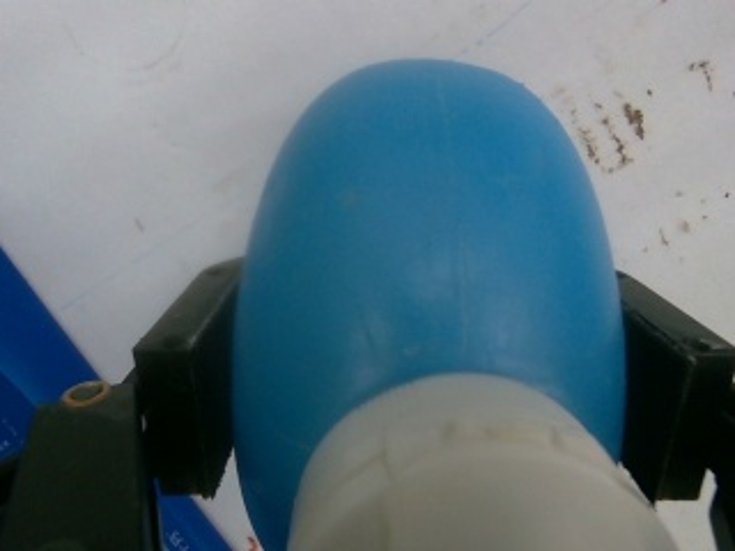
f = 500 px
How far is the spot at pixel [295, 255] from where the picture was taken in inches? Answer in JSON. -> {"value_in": 3}
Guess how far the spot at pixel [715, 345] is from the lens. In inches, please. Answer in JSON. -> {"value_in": 3}
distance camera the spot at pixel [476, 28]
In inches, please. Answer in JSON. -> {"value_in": 8}
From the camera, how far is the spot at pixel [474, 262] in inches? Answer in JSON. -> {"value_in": 3}
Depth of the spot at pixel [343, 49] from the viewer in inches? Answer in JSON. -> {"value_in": 8}
